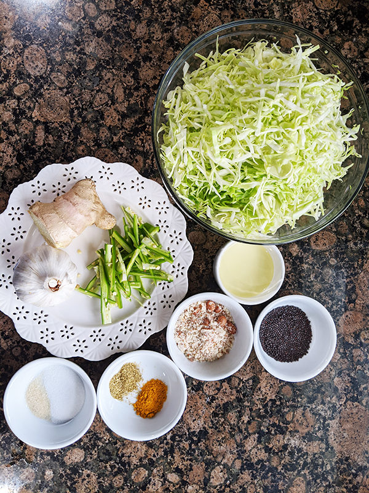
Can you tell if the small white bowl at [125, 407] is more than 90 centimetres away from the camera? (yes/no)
No.
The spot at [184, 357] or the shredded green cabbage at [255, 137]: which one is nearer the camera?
shredded green cabbage at [255, 137]
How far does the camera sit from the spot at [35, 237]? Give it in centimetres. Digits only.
61.7
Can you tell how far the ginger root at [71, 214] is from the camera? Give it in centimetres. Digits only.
59.0
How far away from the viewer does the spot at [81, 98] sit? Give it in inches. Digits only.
25.0
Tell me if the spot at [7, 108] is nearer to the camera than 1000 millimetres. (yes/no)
Yes.
